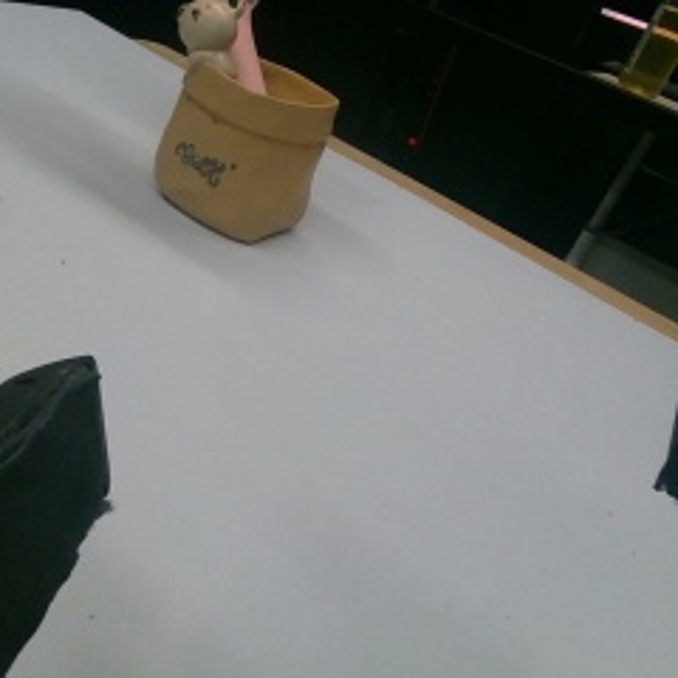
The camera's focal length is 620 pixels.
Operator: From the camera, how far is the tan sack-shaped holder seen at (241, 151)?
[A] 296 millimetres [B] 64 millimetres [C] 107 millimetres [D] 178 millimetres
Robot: [A]
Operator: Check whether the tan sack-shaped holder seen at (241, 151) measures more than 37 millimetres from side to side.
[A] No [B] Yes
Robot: [B]
